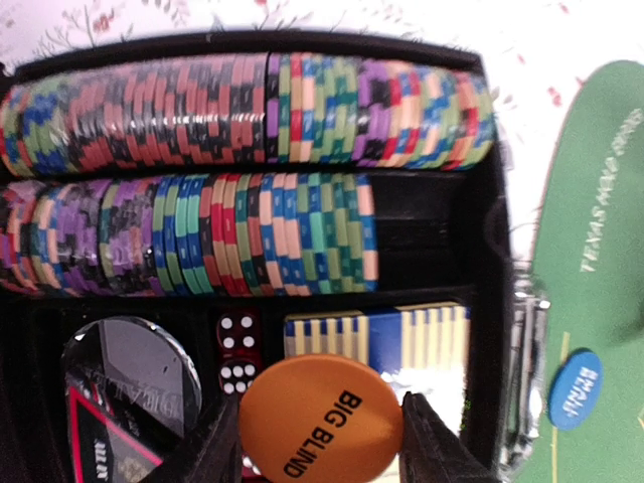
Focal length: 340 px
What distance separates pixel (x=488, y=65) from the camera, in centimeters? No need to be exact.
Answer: Looking through the camera, pixel (x=488, y=65) is about 16 centimeters away.
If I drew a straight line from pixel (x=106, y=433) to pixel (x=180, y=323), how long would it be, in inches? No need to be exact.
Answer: distance from pixel (x=106, y=433) to pixel (x=180, y=323) is roughly 2 inches
